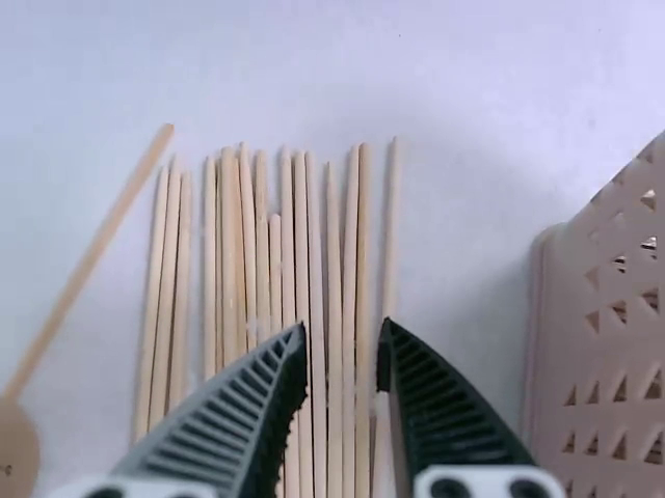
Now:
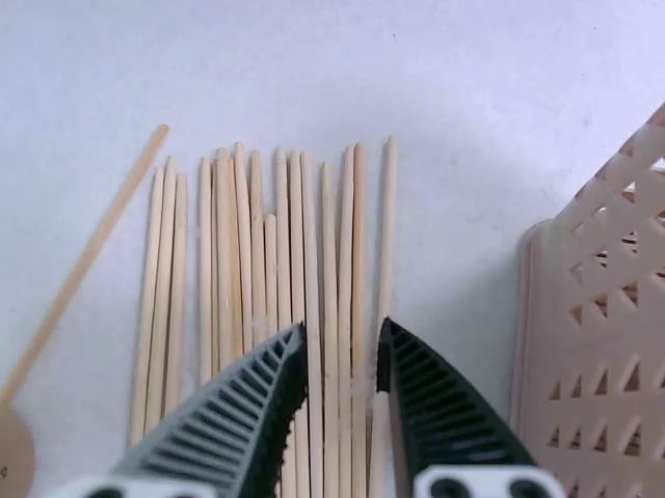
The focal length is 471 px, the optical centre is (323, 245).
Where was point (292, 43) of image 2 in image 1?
[297, 42]
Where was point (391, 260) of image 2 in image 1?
[395, 261]
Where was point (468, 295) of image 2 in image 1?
[472, 296]
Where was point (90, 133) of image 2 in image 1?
[95, 131]
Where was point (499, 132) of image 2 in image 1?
[504, 133]
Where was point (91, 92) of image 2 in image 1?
[96, 91]
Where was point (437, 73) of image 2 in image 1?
[443, 73]
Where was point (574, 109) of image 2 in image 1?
[579, 111]
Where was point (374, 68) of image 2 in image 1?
[380, 69]
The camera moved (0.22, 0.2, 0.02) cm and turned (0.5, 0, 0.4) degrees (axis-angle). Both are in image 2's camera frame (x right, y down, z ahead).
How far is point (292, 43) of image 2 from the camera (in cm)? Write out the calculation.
In image 1: (297, 42)
Lens distortion: small
Corrected for the turn = (297, 42) rotated by (-0.5, 0, -0.4) degrees = (296, 47)
Parallax in x = 296 − 292 = 4 px, too small to triangulate
Depth by eye ≈ 24.6 cm
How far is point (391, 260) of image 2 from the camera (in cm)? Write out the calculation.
In image 1: (395, 261)
Lens distortion: small
Corrected for the turn = (395, 261) rotated by (-0.5, 0, -0.4) degrees = (395, 265)
Parallax in y = 265 − 260 = 5 px, too small to triangulate
Depth by eye ≈ 21.7 cm
